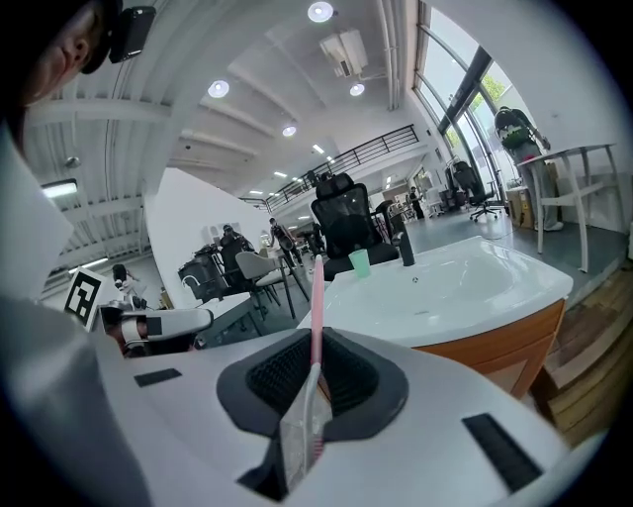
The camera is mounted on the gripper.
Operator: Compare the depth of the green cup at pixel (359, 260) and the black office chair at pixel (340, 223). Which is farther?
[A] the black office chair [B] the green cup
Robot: [A] the black office chair
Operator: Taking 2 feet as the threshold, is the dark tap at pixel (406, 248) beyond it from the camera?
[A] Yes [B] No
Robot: [B] No
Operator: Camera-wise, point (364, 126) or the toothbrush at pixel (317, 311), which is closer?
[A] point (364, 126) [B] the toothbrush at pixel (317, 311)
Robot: [B] the toothbrush at pixel (317, 311)
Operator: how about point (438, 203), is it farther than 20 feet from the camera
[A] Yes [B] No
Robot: [B] No
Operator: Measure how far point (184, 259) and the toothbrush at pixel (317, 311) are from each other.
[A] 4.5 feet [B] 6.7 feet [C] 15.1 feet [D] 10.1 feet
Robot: [D] 10.1 feet
